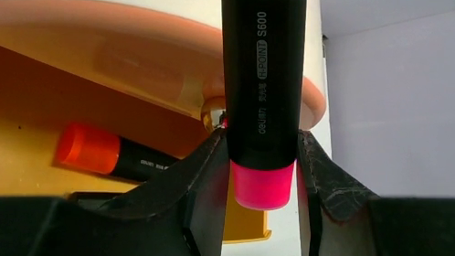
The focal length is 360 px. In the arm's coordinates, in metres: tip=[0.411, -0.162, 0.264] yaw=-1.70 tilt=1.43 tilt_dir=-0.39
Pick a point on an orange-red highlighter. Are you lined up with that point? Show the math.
Orange-red highlighter: at (110, 152)
Spot straight below the gripper: (54, 169)
Offset right in the picture ≈ 0.024 m
Offset up in the picture ≈ 0.014 m
Picture right, in the arm's axes = (cos(yaw), sin(yaw)) = (cos(-1.70), sin(-1.70)) = (-0.129, -0.992)
Picture up, in the arm's axes = (-sin(yaw), cos(yaw)) = (0.992, -0.129)
Move = offset right × picture right + offset up × picture up = 0.024 × (-0.129, -0.992) + 0.014 × (0.992, -0.129) = (0.011, -0.026) m
Target = tip + move = (0.411, -0.162) + (0.011, -0.026) = (0.422, -0.188) m
Distance to move = √(0.011² + (-0.026)²) = 0.028 m
Lined up (within 0.02 m)? 0.028 ≥ 0.02, so no
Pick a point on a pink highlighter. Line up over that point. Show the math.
Pink highlighter: at (262, 76)
Spot straight below the gripper: (54, 169)
Offset right in the picture ≈ -0.036 m (measured parallel to the ground, though from here the point appears right of the landing spot)
Offset up in the picture ≈ 0.010 m
Picture right, in the arm's axes = (cos(yaw), sin(yaw)) = (cos(-1.70), sin(-1.70)) = (-0.129, -0.992)
Picture up, in the arm's axes = (-sin(yaw), cos(yaw)) = (0.992, -0.129)
Move = offset right × picture right + offset up × picture up = -0.036 × (-0.129, -0.992) + 0.010 × (0.992, -0.129) = (0.015, 0.034) m
Target = tip + move = (0.411, -0.162) + (0.015, 0.034) = (0.426, -0.128) m
Distance to move = √(0.015² + 0.034²) = 0.037 m
Lined up already (within 0.02 m)? 0.037 ≥ 0.02, so no
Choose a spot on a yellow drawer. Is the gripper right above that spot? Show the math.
Yellow drawer: at (27, 90)
Spot straight below the gripper: (54, 169)
Offset right in the picture ≈ -0.028 m
Offset up in the picture ≈ 0.043 m
Picture right, in the arm's axes = (cos(yaw), sin(yaw)) = (cos(-1.70), sin(-1.70)) = (-0.129, -0.992)
Picture up, in the arm's axes = (-sin(yaw), cos(yaw)) = (0.992, -0.129)
Move = offset right × picture right + offset up × picture up = -0.028 × (-0.129, -0.992) + 0.043 × (0.992, -0.129) = (0.046, 0.022) m
Target = tip + move = (0.411, -0.162) + (0.046, 0.022) = (0.457, -0.140) m
Distance to move = √(0.046² + 0.022²) = 0.051 m
Lined up (within 0.02 m)? 0.051 ≥ 0.02, so no
